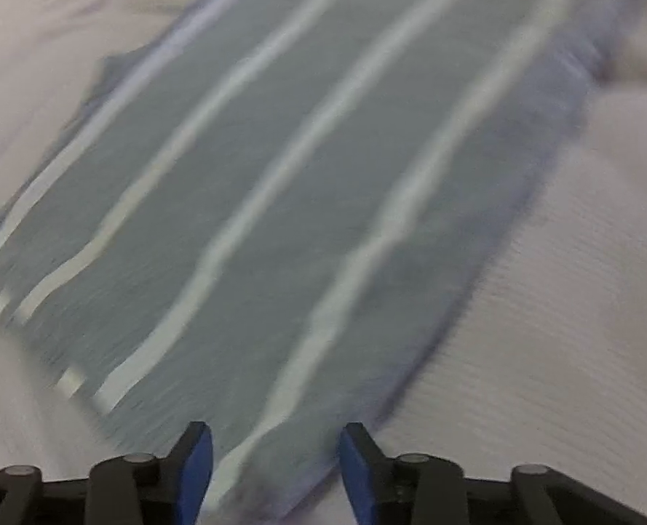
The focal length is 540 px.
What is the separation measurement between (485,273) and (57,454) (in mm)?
210

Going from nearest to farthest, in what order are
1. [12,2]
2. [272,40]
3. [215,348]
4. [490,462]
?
[490,462], [215,348], [272,40], [12,2]

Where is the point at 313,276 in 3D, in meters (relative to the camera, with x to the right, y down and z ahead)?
(-0.004, 0.006, 0.224)

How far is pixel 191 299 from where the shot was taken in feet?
0.799

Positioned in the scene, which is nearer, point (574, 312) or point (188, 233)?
point (574, 312)

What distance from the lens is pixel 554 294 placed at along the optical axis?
0.181 meters

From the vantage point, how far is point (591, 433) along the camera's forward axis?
0.153 metres

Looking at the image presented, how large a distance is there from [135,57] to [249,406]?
27.8 cm

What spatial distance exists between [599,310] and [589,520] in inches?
4.37

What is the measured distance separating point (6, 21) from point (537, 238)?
60.2 cm

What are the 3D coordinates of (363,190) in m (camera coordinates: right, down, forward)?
(0.018, -0.032, 0.238)

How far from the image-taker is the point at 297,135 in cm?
27.0

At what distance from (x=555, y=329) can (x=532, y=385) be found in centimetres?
2.1

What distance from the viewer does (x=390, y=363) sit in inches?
7.47

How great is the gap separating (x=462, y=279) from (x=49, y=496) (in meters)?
0.156

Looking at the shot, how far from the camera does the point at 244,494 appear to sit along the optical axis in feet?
0.593

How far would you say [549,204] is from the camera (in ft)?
0.655

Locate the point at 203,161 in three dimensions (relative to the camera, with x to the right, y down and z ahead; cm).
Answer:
(-6.4, -5.5, 28.4)

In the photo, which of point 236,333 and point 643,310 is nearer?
point 643,310

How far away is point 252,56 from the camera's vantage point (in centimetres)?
31.5

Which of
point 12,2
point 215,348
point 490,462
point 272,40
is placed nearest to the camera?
point 490,462

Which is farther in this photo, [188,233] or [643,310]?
[188,233]

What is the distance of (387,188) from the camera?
0.764 ft
